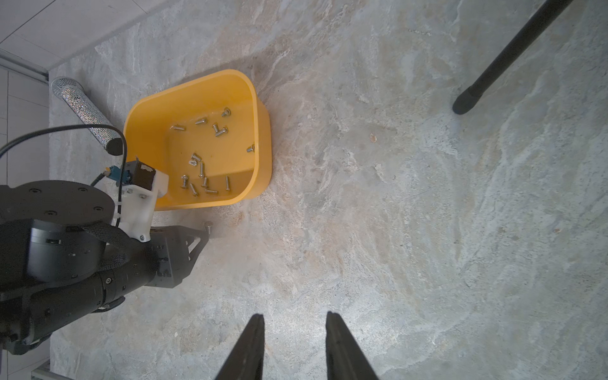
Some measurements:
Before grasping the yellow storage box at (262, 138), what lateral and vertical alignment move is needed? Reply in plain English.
Depth aside, aligning with the yellow storage box at (262, 138) needs a move of 1.8 in to the left and 1.3 in up.
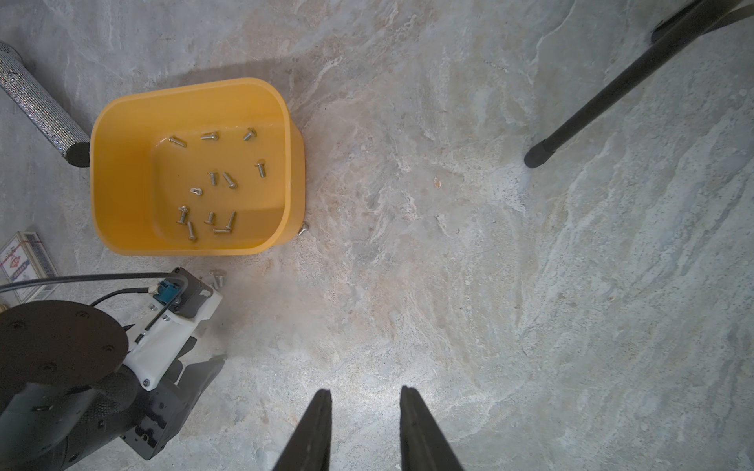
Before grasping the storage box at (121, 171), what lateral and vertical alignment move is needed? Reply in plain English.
Depth aside, aligning with the storage box at (121, 171) needs a move of 12.2 in to the left and 0.9 in up.
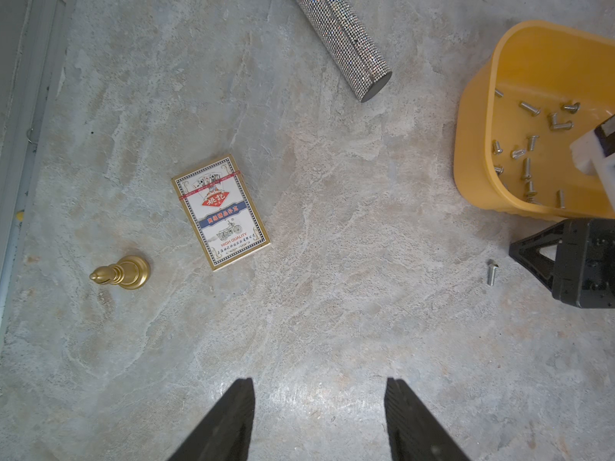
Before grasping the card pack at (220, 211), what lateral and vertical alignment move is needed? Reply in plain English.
Depth aside, aligning with the card pack at (220, 211) needs a move of 3.7 in to the left and 0.1 in up.
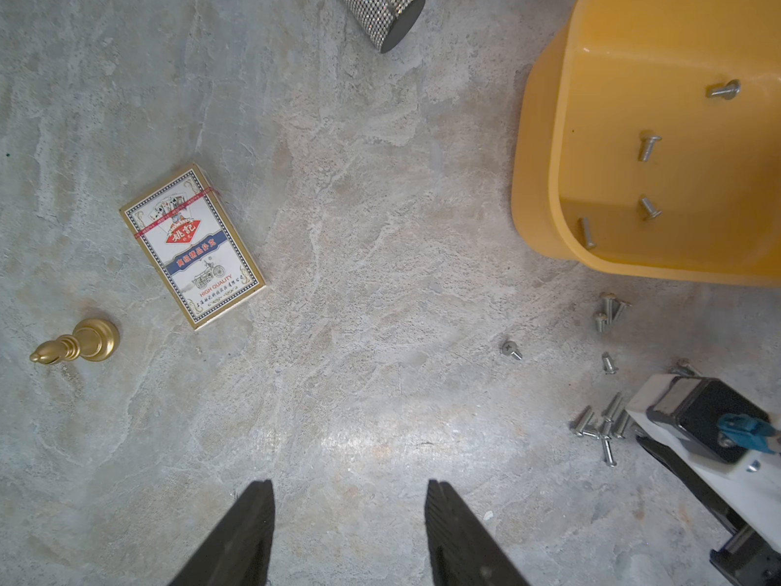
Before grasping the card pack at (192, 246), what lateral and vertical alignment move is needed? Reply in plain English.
Depth aside, aligning with the card pack at (192, 246) needs a move of 4.2 in to the left and 0.8 in up.
